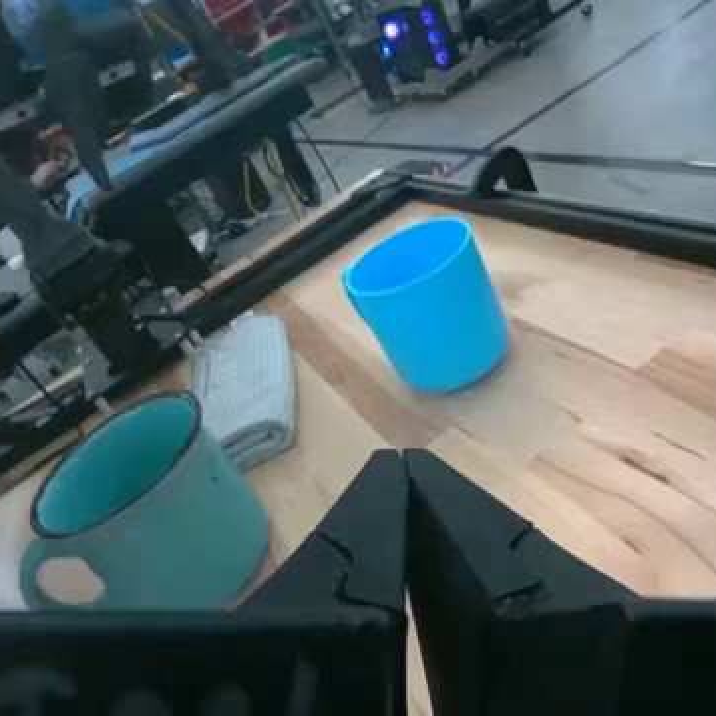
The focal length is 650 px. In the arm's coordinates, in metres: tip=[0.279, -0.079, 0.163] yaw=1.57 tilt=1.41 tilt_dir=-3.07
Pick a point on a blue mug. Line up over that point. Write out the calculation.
Blue mug: at (418, 257)
Where the gripper would land: below the picture
Error right in the picture ≈ 0.005 m
Error up in the picture ≈ 0.339 m
Picture right, in the arm's axes = (cos(yaw), sin(yaw)) = (cos(1.57), sin(1.57)) = (0.001, 1.000)
Picture up, in the arm's axes = (-sin(yaw), cos(yaw)) = (-1.000, 0.001)
Move = error right × picture right + error up × picture up = 0.005 × (0.001, 1.000) + 0.339 × (-1.000, 0.001) = (-0.339, 0.005) m
Goal = tip + move = (0.279, -0.079) + (-0.339, 0.005) = (-0.060, -0.074) m
Distance to move = √((-0.339)² + 0.005²) = 0.339 m
Lined up before moving (within 0.02 m)? 0.339 ≥ 0.02, so no
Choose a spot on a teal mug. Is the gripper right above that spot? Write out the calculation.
Teal mug: at (148, 510)
Where the gripper would land: below the picture
Error right in the picture ≈ -0.160 m
Error up in the picture ≈ 0.158 m
Picture right, in the arm's axes = (cos(yaw), sin(yaw)) = (cos(1.57), sin(1.57)) = (0.001, 1.000)
Picture up, in the arm's axes = (-sin(yaw), cos(yaw)) = (-1.000, 0.001)
Move = error right × picture right + error up × picture up = -0.160 × (0.001, 1.000) + 0.158 × (-1.000, 0.001) = (-0.158, -0.160) m
Goal = tip + move = (0.279, -0.079) + (-0.158, -0.160) = (0.121, -0.239) m
Distance to move = √((-0.158)² + (-0.160)²) = 0.225 m
Lined up (within 0.02 m)? 0.225 ≥ 0.02, so no
